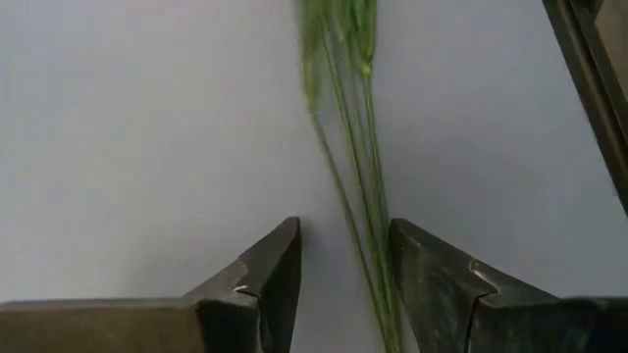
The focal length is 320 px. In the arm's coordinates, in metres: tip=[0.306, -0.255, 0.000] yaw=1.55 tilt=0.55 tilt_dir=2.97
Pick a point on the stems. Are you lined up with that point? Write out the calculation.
Stems: pixel (375, 294)
Going straight down, the gripper lands at: (343, 235)
Offset right in the picture ~ 0.011 m
Offset up in the picture ~ -0.022 m
Picture right, in the arm's axes = (cos(yaw), sin(yaw)) = (cos(1.55), sin(1.55)) = (0.021, 1.000)
Picture up, in the arm's axes = (-sin(yaw), cos(yaw)) = (-1.000, 0.021)
Move = offset right * picture right + offset up * picture up = 0.011 * (0.021, 1.000) + (-0.022) * (-1.000, 0.021) = (0.022, 0.011) m
New position = tip + move = (0.306, -0.255) + (0.022, 0.011) = (0.328, -0.244) m
Distance to move = sqrt(0.022**2 + 0.011**2) = 0.025 m
Lined up (within 0.02 m)? 0.025 >= 0.02, so no
